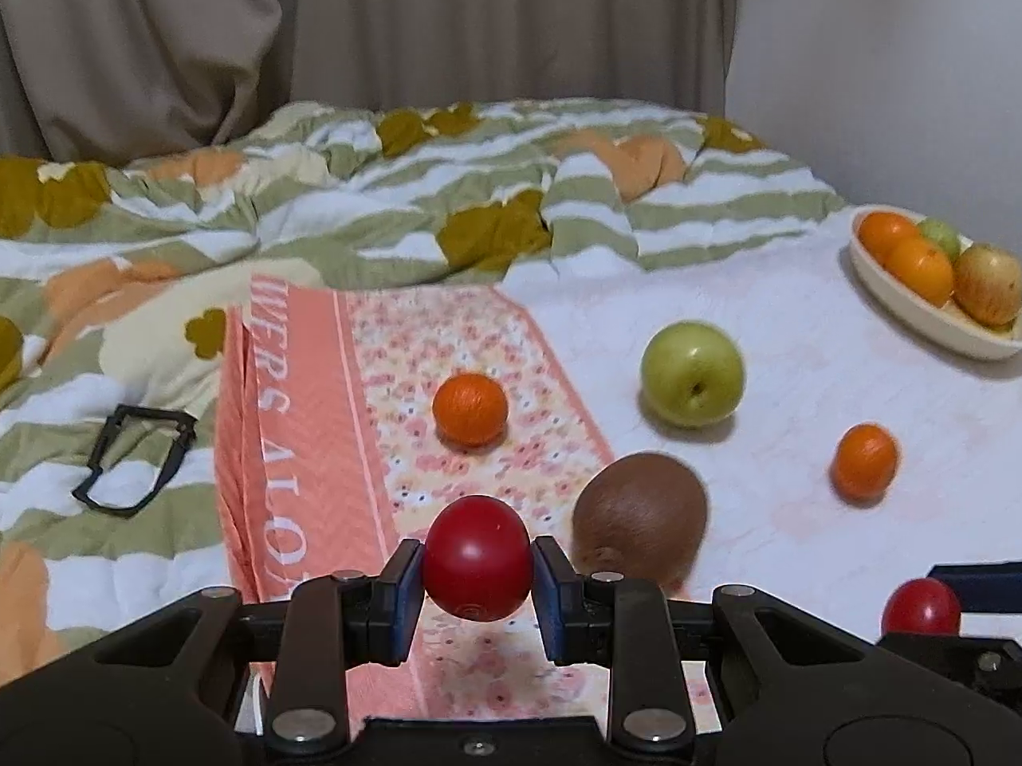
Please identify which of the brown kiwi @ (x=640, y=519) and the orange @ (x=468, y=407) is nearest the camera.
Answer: the brown kiwi
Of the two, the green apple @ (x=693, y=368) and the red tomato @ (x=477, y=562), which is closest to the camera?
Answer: the red tomato
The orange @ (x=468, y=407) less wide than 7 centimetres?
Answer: yes
